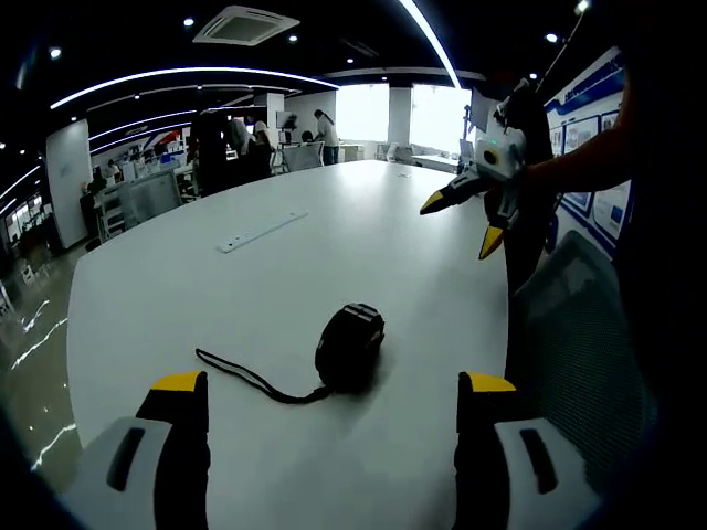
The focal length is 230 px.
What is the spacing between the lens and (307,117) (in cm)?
557.9

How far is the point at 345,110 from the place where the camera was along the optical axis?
5.149 m

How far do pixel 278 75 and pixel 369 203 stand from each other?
18.418ft

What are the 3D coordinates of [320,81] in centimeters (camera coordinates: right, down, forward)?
(-60.9, -475.6, 452.5)

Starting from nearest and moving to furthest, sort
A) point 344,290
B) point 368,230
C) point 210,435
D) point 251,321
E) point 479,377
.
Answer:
point 479,377 → point 210,435 → point 251,321 → point 344,290 → point 368,230

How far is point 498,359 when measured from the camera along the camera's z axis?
25.3cm

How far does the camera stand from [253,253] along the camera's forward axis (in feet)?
1.552

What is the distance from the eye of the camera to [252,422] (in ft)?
0.613

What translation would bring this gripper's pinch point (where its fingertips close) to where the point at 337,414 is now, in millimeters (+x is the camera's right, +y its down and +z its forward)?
(-11, 93, 89)

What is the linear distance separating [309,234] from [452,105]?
5.420 m

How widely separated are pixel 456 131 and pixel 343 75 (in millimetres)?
3187

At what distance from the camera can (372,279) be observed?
1.337 feet

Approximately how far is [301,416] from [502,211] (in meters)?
0.360

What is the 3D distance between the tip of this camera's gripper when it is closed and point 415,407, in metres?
0.151

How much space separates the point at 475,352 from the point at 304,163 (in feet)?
7.919

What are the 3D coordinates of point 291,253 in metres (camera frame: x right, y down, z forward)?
(-0.112, -0.029, 0.479)

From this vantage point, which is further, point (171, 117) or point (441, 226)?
point (171, 117)

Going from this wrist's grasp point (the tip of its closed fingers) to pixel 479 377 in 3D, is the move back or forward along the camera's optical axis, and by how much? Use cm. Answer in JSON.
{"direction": "back", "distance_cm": 2.5}

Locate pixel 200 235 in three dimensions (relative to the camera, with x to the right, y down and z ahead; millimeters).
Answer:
(-400, -88, 555)

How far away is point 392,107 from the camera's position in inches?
179.19

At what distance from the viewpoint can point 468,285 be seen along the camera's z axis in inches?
15.66

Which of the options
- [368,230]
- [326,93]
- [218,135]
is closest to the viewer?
[368,230]

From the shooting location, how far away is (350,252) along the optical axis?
19.31 inches

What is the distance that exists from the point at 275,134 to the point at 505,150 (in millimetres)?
3800

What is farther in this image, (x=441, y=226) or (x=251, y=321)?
(x=441, y=226)

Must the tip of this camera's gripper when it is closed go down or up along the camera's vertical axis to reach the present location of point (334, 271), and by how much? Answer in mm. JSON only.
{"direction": "up", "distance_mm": 52}
